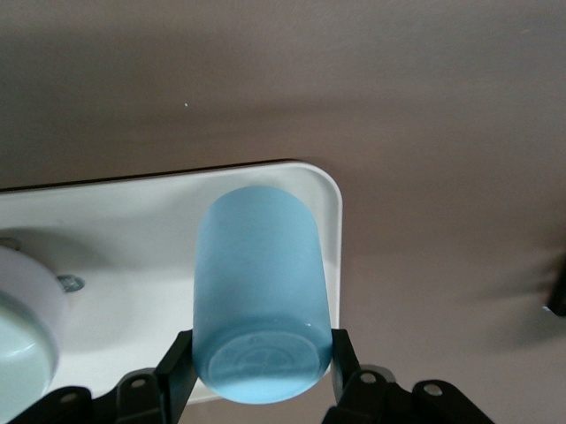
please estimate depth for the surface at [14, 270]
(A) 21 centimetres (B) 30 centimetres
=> A
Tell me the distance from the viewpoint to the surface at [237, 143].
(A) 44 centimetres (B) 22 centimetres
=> B
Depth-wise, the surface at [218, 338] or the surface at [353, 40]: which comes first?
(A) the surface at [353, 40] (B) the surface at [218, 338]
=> B
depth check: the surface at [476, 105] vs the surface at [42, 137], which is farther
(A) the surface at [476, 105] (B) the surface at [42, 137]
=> A
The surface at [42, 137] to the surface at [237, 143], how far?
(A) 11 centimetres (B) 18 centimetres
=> A
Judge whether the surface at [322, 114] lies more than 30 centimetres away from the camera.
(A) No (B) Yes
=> A
